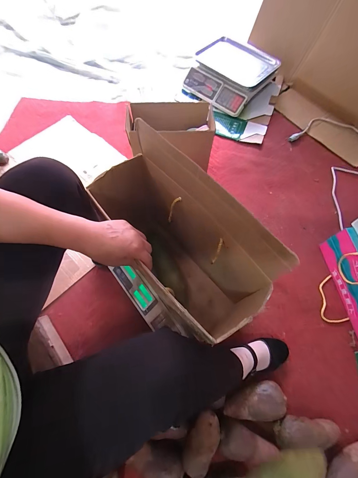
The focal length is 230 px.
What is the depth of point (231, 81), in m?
1.032
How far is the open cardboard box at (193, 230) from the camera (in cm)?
49.3
